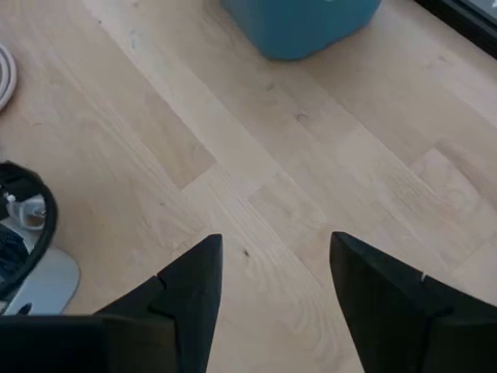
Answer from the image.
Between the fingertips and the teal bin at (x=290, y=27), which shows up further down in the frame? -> The fingertips are further down in the frame.
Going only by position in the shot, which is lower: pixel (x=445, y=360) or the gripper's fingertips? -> In the shot, pixel (x=445, y=360) appears lower than the gripper's fingertips.
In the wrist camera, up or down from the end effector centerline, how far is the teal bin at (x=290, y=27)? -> 89 mm up in the wrist view.
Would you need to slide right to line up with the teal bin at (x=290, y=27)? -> yes
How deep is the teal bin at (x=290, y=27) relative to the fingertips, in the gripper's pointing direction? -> 259 mm along the approach axis.
